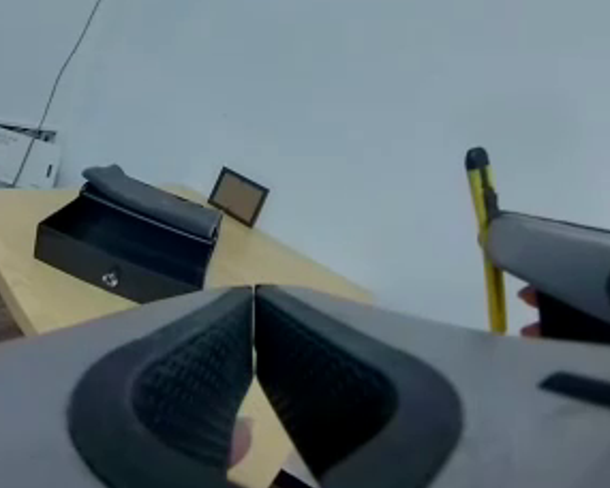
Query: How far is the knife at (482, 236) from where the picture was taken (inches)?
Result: 6.3 inches
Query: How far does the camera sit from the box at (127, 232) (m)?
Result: 0.495 meters
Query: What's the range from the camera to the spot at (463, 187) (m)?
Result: 0.684 meters
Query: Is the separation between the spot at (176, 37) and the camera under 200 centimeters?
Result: yes
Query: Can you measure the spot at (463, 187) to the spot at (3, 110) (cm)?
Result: 135.7 centimeters
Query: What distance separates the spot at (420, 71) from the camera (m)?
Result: 0.648 meters
